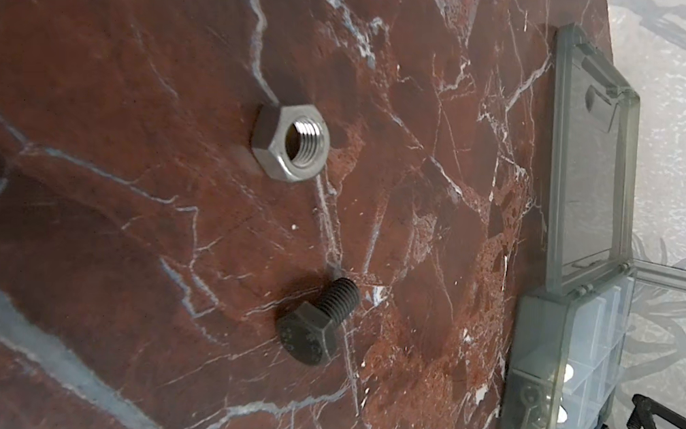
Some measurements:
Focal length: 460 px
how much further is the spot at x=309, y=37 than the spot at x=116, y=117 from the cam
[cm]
About 3.9 cm
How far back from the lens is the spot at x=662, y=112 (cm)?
About 53.3 cm
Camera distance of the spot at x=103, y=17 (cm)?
About 12.9 cm
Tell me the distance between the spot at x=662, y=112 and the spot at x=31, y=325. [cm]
About 65.4 cm
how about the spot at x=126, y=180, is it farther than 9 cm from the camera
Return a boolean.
True
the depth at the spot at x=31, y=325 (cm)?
About 12.9 cm
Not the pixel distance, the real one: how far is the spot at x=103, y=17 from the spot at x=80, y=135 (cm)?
About 2.8 cm
